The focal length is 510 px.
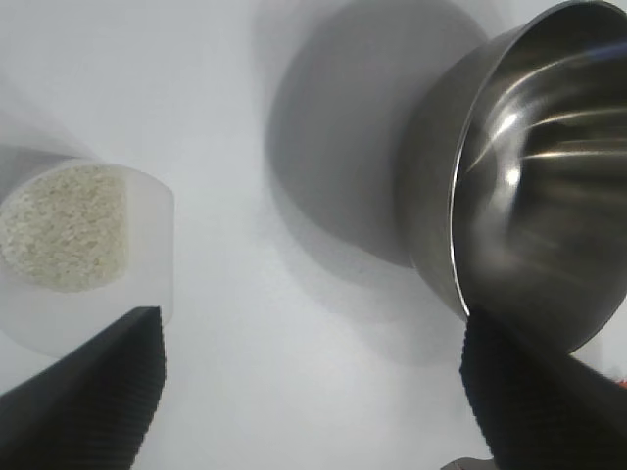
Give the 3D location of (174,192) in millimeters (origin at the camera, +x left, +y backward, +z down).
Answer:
(80, -281, -16)

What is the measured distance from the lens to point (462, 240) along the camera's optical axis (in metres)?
0.371

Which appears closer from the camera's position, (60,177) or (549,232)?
(60,177)

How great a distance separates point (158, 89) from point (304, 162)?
97mm

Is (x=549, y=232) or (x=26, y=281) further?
(x=549, y=232)

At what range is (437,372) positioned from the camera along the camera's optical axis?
16.36 inches

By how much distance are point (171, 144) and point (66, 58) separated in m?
0.063

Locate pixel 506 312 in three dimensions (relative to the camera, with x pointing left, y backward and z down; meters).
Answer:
(-0.125, -0.341, 0.061)

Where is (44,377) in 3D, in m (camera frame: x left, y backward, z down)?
(0.047, -0.087, 0.027)

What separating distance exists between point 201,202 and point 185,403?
12.4 cm

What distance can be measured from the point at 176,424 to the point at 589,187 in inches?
12.30

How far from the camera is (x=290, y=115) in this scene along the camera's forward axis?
308mm

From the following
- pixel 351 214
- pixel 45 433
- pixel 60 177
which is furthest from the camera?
pixel 351 214

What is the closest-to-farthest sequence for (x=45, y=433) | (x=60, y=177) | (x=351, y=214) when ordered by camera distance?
(x=45, y=433), (x=60, y=177), (x=351, y=214)

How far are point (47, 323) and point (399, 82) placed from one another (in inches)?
10.07

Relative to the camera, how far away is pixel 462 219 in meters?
0.372

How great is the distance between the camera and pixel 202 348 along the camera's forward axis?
30.8cm

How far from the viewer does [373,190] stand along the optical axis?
349 millimetres

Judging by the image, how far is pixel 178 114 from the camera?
27.5 centimetres

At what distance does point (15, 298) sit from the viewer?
9.77 inches

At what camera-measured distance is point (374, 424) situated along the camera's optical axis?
1.285 feet

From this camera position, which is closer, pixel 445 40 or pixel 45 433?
pixel 45 433

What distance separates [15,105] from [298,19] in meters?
0.159
